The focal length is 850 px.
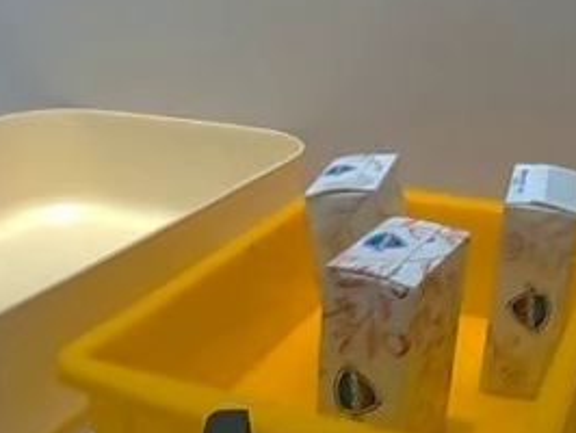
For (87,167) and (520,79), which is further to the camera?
(87,167)

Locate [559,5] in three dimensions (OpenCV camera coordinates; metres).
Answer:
(0.155, -0.120, 0.477)

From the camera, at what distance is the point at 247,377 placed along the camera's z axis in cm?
42.9

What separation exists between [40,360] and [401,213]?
183 mm

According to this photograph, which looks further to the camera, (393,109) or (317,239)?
(393,109)

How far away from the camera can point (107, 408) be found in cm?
30.9

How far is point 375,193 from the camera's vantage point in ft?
1.247

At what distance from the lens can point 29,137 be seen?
655 mm

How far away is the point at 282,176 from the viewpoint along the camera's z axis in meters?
0.526

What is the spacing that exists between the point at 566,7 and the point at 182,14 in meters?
0.261

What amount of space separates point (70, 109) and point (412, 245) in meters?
0.409

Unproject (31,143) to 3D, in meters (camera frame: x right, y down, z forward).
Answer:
(-0.188, -0.053, 0.657)

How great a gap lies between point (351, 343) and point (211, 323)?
4.12 inches

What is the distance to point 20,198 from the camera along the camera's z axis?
655mm

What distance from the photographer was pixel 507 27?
496 millimetres

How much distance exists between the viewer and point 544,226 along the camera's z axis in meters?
0.363

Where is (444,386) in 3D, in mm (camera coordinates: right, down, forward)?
(67, 72, 353)

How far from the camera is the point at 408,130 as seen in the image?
54.8 centimetres

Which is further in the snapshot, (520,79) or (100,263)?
(520,79)

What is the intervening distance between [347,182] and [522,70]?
0.172 m

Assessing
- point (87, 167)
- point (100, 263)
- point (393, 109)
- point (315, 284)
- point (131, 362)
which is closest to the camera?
point (131, 362)

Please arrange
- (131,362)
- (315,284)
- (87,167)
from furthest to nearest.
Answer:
(87,167) → (315,284) → (131,362)

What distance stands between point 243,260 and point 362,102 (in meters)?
0.184
